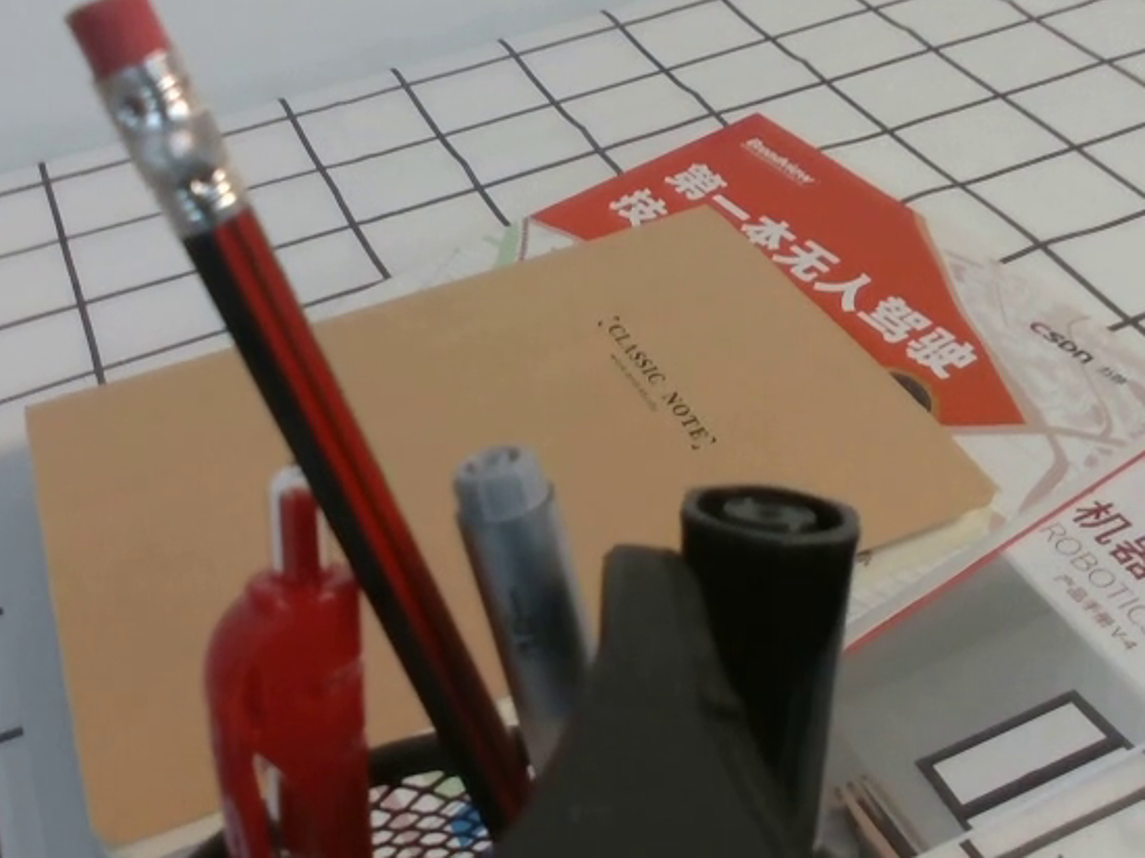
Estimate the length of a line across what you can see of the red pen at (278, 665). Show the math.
Actual span ~ 1.6 cm
Endpoints: (203, 669), (361, 662)
Span in pixels = sqrt((361 - 203)**2 + (669 - 662)**2) = 158 px
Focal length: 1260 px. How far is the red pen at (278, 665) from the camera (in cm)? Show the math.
Distance = focal length * actual span / span in pixels = 1260 * 1.6 / 158 = 12.8 cm
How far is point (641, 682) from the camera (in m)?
0.085
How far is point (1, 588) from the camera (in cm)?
34.8
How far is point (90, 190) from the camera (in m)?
0.492
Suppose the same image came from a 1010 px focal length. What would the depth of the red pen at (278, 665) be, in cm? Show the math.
Distance = focal length * actual span / span in pixels = 1010 * 1.6 / 158 = 10.2 cm
